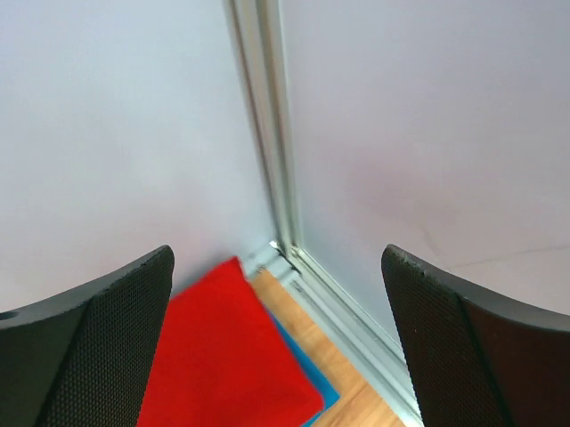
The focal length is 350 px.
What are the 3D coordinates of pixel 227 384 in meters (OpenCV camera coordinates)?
(-0.059, 0.190, 0.376)

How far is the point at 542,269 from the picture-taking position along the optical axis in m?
0.191

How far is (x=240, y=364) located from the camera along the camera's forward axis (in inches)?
15.22

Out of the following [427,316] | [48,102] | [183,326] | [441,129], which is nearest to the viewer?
[427,316]

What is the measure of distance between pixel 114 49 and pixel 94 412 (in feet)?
0.686

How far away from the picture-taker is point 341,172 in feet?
0.981

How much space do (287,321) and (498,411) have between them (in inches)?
15.14

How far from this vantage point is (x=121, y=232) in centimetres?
31.7

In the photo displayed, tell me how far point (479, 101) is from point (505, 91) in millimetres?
13

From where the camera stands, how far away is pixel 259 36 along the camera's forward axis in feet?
0.847

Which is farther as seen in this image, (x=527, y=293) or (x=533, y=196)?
(x=527, y=293)

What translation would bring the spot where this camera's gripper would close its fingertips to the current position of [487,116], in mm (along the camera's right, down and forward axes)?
(101, -67, 15)

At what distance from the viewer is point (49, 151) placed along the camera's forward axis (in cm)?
22.9

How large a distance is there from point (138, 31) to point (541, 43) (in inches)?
8.54

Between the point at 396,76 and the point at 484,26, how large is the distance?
0.054 meters

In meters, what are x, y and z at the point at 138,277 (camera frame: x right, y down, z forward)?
(-0.048, 0.022, 0.114)

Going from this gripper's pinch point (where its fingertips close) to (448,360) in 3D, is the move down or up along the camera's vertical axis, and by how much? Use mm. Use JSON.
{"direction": "down", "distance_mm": 21}

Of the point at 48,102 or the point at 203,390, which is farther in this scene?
the point at 203,390

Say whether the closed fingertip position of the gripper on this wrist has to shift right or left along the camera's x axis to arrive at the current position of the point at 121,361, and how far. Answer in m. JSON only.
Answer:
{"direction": "left", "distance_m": 0.047}

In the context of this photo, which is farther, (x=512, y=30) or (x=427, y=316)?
(x=512, y=30)

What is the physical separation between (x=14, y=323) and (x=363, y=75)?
8.15 inches

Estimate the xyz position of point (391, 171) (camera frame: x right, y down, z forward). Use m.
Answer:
(0.078, -0.029, 0.245)

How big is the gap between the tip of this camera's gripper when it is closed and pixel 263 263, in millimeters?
369

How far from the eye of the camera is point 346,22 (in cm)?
19.8

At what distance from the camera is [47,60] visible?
197 mm

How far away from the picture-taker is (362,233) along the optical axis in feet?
1.097

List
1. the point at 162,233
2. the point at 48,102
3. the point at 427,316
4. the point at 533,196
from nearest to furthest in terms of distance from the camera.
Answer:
the point at 427,316 → the point at 533,196 → the point at 48,102 → the point at 162,233
